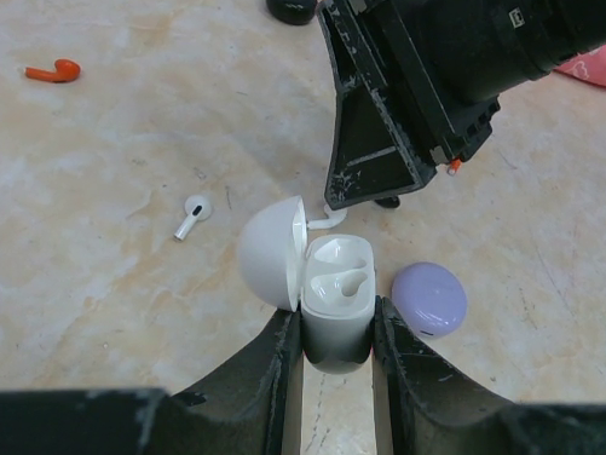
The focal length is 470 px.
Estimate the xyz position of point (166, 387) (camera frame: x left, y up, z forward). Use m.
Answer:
(0.068, -0.080, 0.236)

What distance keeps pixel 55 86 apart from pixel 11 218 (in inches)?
4.31

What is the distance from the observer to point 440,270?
0.299 meters

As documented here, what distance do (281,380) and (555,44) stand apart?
0.599 feet

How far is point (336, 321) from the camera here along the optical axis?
0.118m

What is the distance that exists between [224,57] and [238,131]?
0.274ft

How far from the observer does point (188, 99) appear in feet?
1.172

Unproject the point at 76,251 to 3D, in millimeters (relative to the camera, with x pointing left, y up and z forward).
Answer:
(124, -13, 267)

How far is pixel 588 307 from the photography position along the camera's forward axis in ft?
1.118

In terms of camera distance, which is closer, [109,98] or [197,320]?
[197,320]

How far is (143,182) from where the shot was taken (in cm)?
30.5

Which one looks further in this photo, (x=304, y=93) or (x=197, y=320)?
(x=304, y=93)

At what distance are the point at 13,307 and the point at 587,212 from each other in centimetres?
43.6

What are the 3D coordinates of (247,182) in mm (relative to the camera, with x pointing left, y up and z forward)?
(37, 30, 326)

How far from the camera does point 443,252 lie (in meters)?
0.335

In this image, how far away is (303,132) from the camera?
36.9 centimetres

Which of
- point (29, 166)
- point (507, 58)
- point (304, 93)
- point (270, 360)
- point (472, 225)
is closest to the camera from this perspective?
point (270, 360)

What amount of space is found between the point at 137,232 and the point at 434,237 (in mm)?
202

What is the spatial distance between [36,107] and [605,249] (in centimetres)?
44.5

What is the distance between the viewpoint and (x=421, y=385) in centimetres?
7.9

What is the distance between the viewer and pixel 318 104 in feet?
1.289

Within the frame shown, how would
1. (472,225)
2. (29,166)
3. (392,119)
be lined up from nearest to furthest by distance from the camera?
1. (392,119)
2. (29,166)
3. (472,225)
